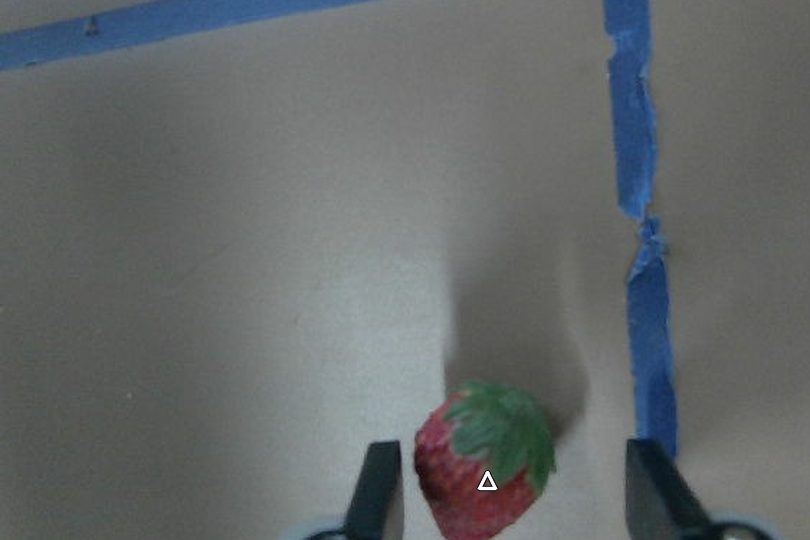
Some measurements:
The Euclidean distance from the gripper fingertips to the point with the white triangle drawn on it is 0.019 m.
